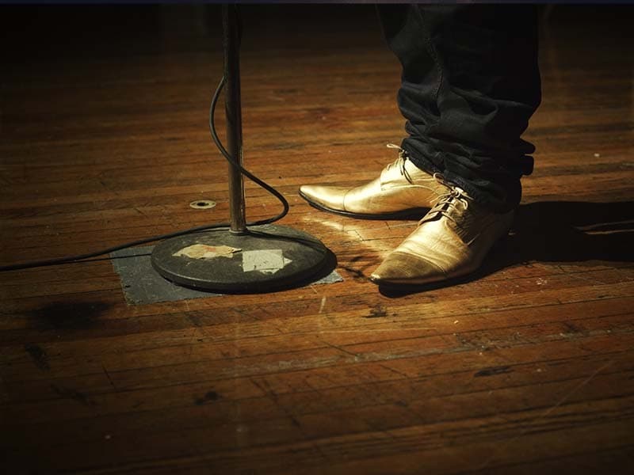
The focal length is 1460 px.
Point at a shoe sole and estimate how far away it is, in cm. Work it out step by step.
Location: (376, 215)
Edge pixels: (300, 195), (425, 214)
Apparent span = √((425 - 300)² + (214 - 195)²) = 126 px
Physical span ≈ 20.0 cm
Distance = focal length · physical span / apparent span = 1460 · 20.0 / 126 = 231.7 cm
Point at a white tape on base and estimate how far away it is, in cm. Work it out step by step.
Location: (264, 260)
Edge pixels: (242, 261), (292, 260)
Apparent span = √((292 - 242)² + (261 - 260)²) = 50 px
Physical span ≈ 7.0 cm
Distance = focal length · physical span / apparent span = 1460 · 7.0 / 50 = 204.4 cm
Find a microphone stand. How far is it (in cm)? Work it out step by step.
Location: (242, 241)
Edge pixels: (225, 4), (246, 291)
Apparent span = √((246 - 225)² + (291 - 4)²) = 288 px
Physical span ≈ 40.9 cm
Distance = focal length · physical span / apparent span = 1460 · 40.9 / 288 = 207.3 cm
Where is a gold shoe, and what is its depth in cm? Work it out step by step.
Location: (380, 193)
Edge pixels: (307, 201), (442, 185)
Apparent span = √((442 - 307)² + (201 - 185)²) = 136 px
Physical span ≈ 21.2 cm
Distance = focal length · physical span / apparent span = 1460 · 21.2 / 136 = 227.6 cm
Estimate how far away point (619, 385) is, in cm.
179.4
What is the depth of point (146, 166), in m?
2.61
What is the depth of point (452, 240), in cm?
208.4
